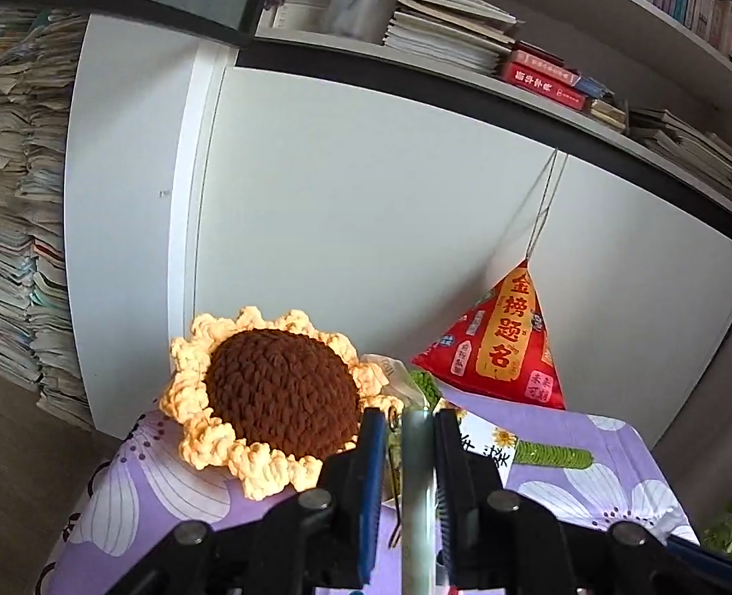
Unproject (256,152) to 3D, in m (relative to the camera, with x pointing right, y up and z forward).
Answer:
(-0.163, 0.210, 0.556)

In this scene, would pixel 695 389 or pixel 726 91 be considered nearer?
pixel 726 91

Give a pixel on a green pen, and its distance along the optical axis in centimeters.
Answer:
[417, 583], 9.5 centimeters

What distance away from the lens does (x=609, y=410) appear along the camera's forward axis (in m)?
0.722

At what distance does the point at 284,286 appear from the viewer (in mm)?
643

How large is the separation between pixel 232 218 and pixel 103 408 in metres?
0.511

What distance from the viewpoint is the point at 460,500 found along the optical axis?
7.5 cm

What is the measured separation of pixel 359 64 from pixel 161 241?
0.382 metres

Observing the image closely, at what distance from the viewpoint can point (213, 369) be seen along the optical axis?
314 mm

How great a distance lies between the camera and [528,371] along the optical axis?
0.497 m

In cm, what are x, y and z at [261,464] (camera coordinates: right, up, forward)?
(-7.4, -11.2, 25.6)

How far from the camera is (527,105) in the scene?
20.44 inches

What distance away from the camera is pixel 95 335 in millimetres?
633

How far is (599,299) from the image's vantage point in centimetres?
62.0

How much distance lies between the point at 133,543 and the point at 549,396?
49.1 centimetres

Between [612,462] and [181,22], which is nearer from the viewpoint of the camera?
[181,22]

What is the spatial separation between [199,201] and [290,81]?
226mm

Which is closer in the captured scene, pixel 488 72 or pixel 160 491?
pixel 160 491
